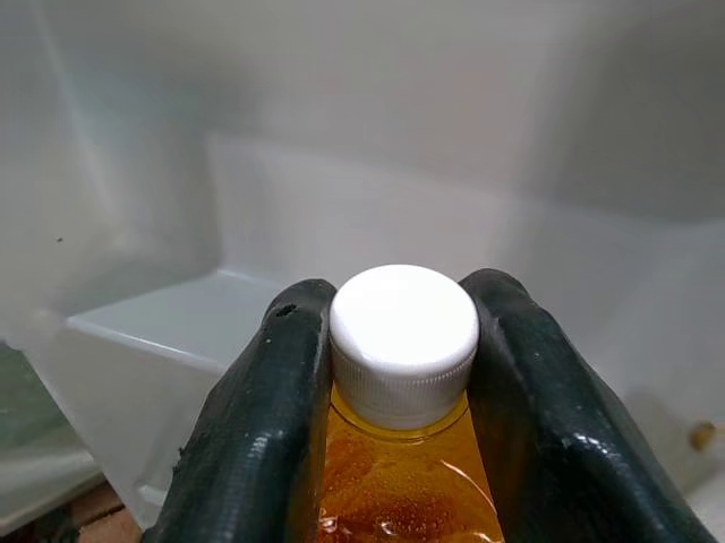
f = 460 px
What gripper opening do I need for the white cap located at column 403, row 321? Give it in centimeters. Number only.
2.4
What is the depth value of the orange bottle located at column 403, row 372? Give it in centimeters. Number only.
7.3
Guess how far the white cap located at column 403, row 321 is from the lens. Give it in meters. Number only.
0.079
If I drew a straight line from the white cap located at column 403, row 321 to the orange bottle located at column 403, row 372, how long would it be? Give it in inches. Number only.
0.4
